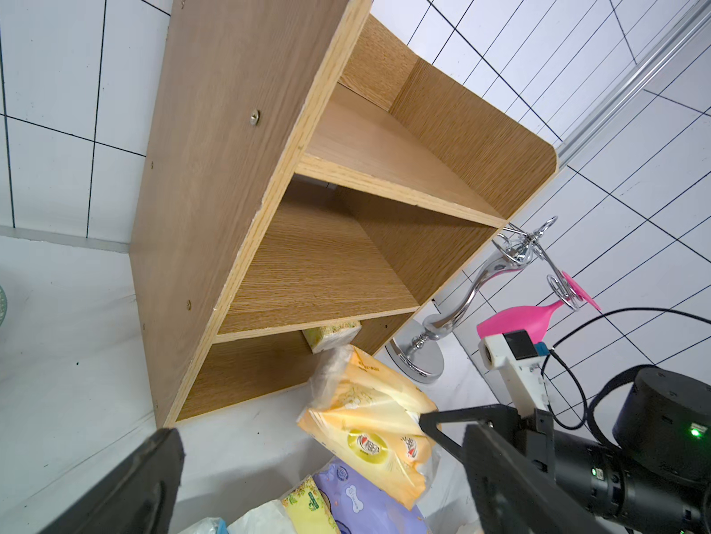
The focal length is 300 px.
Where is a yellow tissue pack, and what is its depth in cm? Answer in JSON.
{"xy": [360, 416], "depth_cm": 26.8}
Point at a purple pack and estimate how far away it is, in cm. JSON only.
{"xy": [366, 512], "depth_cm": 31.3}
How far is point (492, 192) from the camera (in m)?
0.358
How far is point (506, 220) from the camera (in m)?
0.342
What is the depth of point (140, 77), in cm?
34.3
